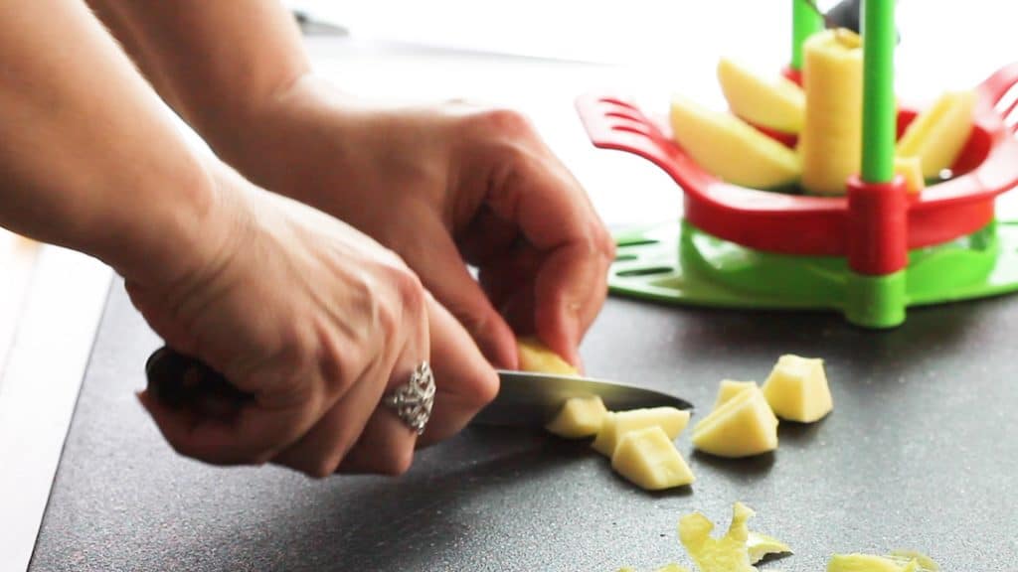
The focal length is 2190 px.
the kitchen knife span across (inches)	0.8
the silver ring tip-to-tip length (inches)	0.9
the kitchen knife longest visible dimension (inches)	7.8
